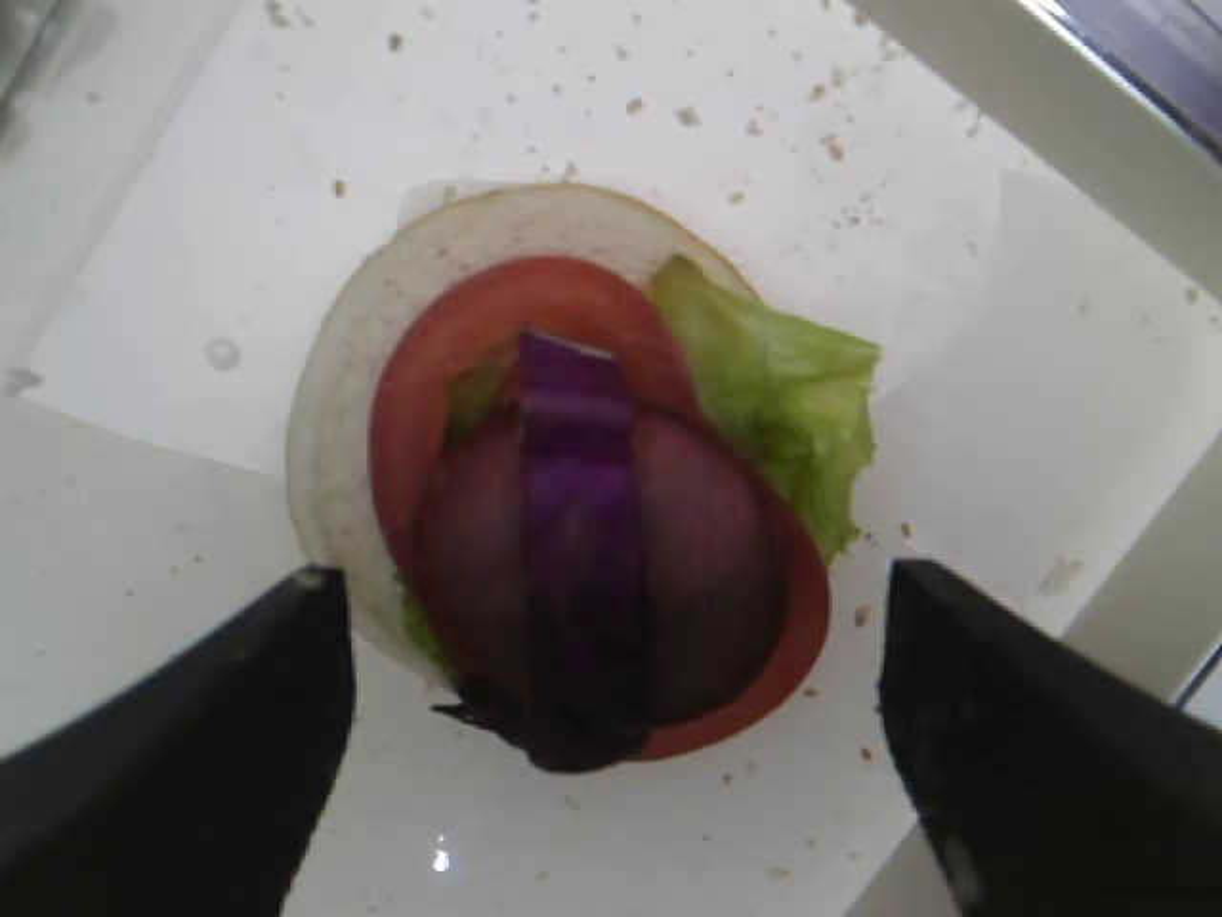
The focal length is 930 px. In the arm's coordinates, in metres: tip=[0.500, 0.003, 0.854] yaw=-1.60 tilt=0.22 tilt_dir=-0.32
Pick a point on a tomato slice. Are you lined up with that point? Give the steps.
Tomato slice: pixel (459, 344)
Spot straight below the gripper: (614, 596)
Error right in the picture: about -0.023 m
Error up in the picture: about 0.033 m
Picture right, in the arm's axes = (cos(yaw), sin(yaw)) = (cos(-1.60), sin(-1.60)) = (-0.029, -1.000)
Picture up, in the arm's axes = (-sin(yaw), cos(yaw)) = (1.000, -0.029)
Move = error right * picture right + error up * picture up = -0.023 * (-0.029, -1.000) + 0.033 * (1.000, -0.029) = (0.034, 0.022) m
Goal = tip + move = (0.500, 0.003) + (0.034, 0.022) = (0.534, 0.025) m
Distance to move = sqrt(0.034^2 + 0.022^2) = 0.040 m
Lined up (within 0.02 m)? 0.040 >= 0.02, so no
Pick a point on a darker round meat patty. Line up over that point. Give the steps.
Darker round meat patty: pixel (709, 556)
Spot straight below the gripper: (614, 596)
Error right in the picture: about 0.015 m
Error up in the picture: about 0.003 m
Picture right, in the arm's axes = (cos(yaw), sin(yaw)) = (cos(-1.60), sin(-1.60)) = (-0.029, -1.000)
Picture up, in the arm's axes = (-sin(yaw), cos(yaw)) = (1.000, -0.029)
Move = error right * picture right + error up * picture up = 0.015 * (-0.029, -1.000) + 0.003 * (1.000, -0.029) = (0.003, -0.015) m
Goal = tip + move = (0.500, 0.003) + (0.003, -0.015) = (0.503, -0.012) m
Distance to move = sqrt(0.003^2 + (-0.015)^2) = 0.015 m
Lined up to begin with (within 0.02 m)? 0.015 < 0.02, so yes
